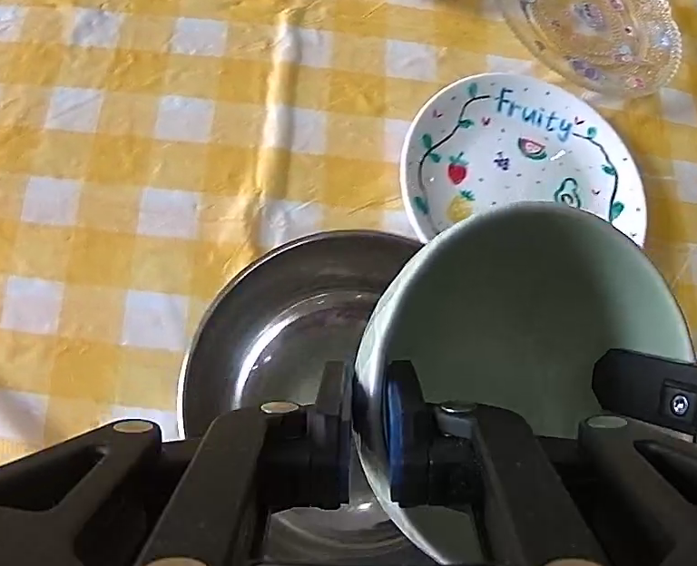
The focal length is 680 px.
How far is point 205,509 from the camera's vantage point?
0.248 feet

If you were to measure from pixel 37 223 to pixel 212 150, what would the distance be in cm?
10.1

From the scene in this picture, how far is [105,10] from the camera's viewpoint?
364mm

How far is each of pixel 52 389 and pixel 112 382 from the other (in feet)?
0.100

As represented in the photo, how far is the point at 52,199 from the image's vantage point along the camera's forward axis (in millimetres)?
326

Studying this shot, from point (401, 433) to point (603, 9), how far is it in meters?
0.419

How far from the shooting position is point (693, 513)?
68mm

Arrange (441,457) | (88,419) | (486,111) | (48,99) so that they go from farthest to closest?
(486,111) > (48,99) > (88,419) > (441,457)

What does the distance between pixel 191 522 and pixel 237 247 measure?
270 mm

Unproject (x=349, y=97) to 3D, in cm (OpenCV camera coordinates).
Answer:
(0.0, -10.4, 37.3)

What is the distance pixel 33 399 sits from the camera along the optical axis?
0.295 metres

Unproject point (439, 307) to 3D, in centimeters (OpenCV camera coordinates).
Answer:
(2.4, 0.6, 17.9)

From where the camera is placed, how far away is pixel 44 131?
336 mm

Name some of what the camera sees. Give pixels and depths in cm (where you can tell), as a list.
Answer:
- steel bowl [274,329]
- pale green bowl [524,316]: 18.8 cm
- yellow-and-white checked cloth [11,48]: 34.7 cm

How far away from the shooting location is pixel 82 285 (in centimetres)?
31.6

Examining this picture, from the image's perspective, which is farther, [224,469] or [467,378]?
[467,378]

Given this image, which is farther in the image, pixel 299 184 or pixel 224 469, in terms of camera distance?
pixel 299 184

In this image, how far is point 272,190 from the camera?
1.142ft
